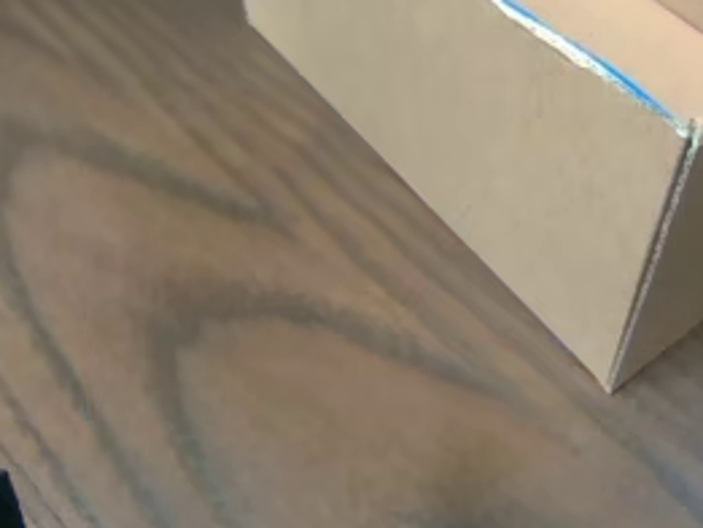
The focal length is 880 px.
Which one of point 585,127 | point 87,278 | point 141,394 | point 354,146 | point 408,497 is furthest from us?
point 354,146

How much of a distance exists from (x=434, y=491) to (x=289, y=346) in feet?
0.188

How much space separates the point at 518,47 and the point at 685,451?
0.112 metres

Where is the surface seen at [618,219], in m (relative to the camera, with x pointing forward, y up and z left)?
(0.185, 0.010, -0.058)

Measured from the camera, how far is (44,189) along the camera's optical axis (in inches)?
11.25

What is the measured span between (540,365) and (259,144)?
0.118m

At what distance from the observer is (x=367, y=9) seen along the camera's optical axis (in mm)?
233

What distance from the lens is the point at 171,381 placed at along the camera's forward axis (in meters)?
0.242

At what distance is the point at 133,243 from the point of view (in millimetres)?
270

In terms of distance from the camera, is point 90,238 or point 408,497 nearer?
point 408,497

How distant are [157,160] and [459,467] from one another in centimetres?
14.1

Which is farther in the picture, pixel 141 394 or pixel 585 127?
pixel 141 394

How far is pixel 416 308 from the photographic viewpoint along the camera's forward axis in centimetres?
24.9

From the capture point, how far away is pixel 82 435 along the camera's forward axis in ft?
0.771

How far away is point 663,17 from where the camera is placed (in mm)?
314

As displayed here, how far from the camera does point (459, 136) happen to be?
0.228 m

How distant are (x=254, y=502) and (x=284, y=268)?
0.230 feet

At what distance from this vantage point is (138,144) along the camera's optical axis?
0.294 meters

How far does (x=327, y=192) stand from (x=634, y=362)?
108mm

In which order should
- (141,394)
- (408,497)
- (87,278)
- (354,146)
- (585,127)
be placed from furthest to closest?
(354,146), (87,278), (141,394), (408,497), (585,127)

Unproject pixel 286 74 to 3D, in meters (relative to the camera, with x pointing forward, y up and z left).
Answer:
(0.311, 0.068, 0.023)

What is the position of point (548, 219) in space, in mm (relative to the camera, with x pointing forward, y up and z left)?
(212, 11, -48)

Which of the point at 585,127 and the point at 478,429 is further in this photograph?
the point at 478,429
